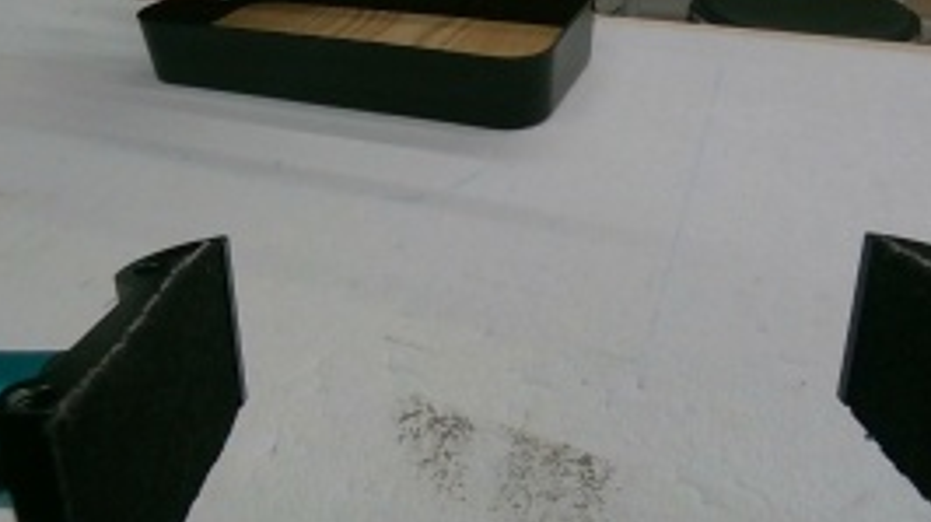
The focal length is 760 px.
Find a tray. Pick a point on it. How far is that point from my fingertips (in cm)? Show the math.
Where the fingertips would meet: pixel (520, 307), depth ≈ 11.2 cm
Tray: pixel (449, 26), depth ≈ 37.6 cm
Forward = object depth − fingertip depth = 37.6 − 11.2 = 26.4 cm
Right of the fingertips ≈ -1.4 cm
Down from the fingertips ≈ -11.9 cm
Total distance = √(forward² + right² + down²) = √(26.4² + (-1.4)² + (-11.9)²) = 29.0 cm
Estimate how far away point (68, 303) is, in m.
0.22
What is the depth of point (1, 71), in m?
0.38
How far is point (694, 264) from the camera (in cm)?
22.3
